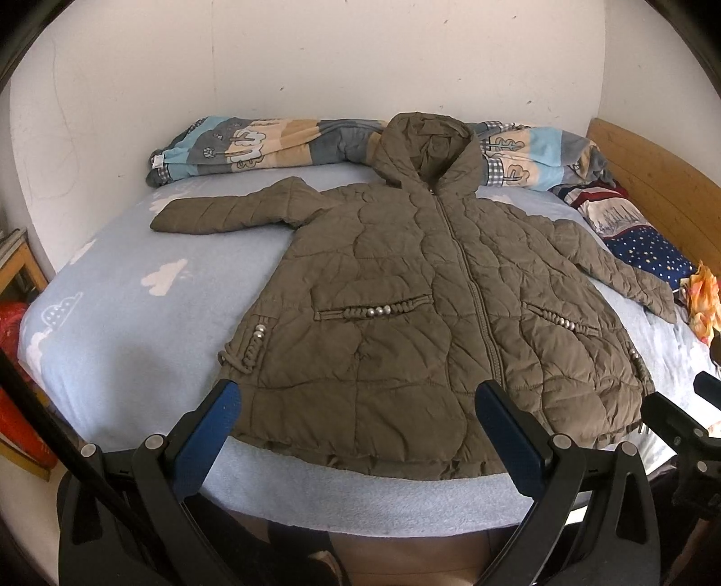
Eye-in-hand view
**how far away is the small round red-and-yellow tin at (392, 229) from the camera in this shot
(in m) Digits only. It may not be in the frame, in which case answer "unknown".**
unknown

